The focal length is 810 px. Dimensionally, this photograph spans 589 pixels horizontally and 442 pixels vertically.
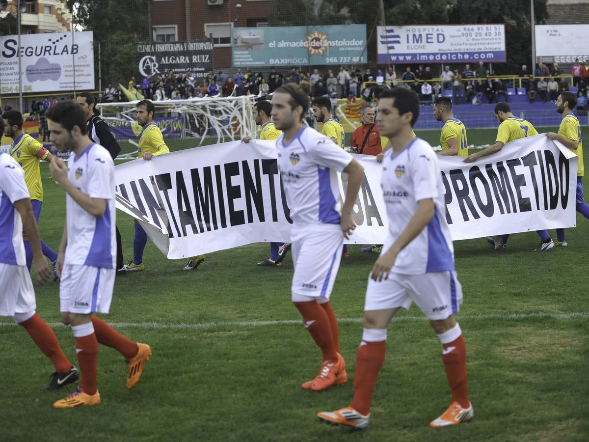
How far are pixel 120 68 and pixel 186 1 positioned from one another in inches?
254

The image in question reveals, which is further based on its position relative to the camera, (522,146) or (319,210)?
(522,146)

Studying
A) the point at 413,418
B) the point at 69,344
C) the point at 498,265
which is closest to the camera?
the point at 413,418

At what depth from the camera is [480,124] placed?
34744 mm

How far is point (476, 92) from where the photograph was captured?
120 ft

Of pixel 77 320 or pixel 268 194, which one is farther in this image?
pixel 268 194

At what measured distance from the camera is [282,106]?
5511 millimetres

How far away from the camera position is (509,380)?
561cm

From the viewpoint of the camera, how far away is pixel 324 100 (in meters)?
10.6

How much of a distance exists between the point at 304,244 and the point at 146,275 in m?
4.98

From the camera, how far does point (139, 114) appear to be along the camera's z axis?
32.6 ft

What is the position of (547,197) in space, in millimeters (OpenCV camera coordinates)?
(3261, -307, 10494)

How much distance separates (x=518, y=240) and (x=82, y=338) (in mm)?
7940

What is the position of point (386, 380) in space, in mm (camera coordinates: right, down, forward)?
(644, 1118, 5682)

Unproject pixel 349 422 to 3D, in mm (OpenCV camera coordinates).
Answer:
(319, 1164, 4697)

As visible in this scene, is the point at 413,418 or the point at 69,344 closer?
the point at 413,418

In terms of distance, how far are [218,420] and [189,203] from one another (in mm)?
5129

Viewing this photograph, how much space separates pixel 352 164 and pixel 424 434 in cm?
185

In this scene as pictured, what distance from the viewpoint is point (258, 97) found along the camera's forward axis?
1241 inches

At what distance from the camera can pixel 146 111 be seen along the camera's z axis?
9951 mm

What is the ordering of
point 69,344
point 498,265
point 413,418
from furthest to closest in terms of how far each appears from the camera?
point 498,265 → point 69,344 → point 413,418

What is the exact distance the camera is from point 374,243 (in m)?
9.83

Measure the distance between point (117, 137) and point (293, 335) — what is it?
23.1 m
